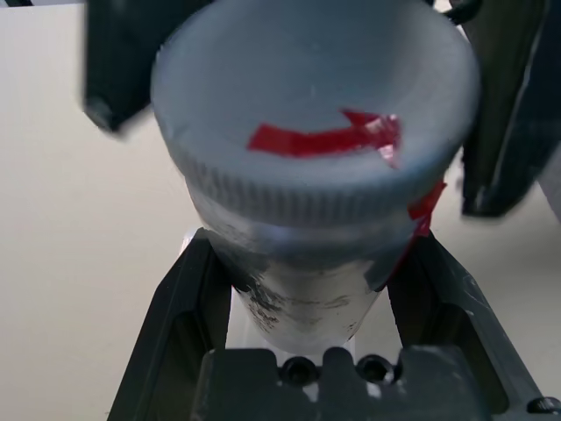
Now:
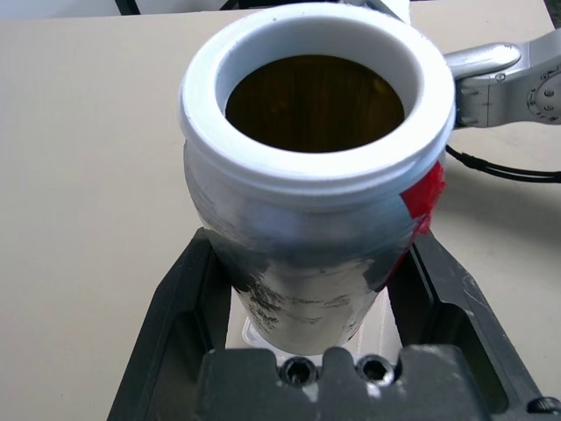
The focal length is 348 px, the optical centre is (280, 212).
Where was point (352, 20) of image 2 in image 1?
out of view
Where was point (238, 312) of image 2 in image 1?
hidden
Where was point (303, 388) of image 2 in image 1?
on the gripper
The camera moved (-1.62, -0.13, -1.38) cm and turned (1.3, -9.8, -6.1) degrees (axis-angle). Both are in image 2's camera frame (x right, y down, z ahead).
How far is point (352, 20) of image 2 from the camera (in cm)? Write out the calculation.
Same point in image 1: out of view, so can't triangulate
Estimated depth ≈ 7.2 cm
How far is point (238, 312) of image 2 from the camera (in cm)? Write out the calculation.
Same point in image 1: hidden, so can't triangulate
Estimated depth ≈ 23.4 cm
